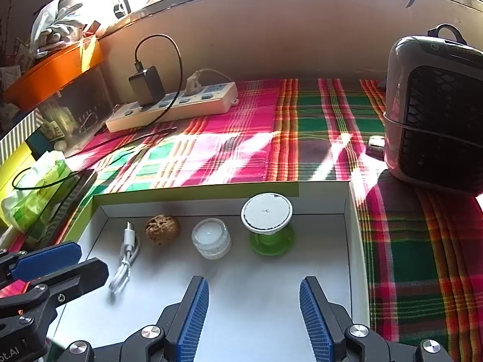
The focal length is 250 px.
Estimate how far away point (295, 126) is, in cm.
29.7
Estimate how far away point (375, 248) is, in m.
0.17
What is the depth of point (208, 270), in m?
0.18
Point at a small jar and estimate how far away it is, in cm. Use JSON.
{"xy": [211, 237], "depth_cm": 17.7}
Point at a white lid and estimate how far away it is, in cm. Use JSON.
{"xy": [266, 213], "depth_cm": 16.5}
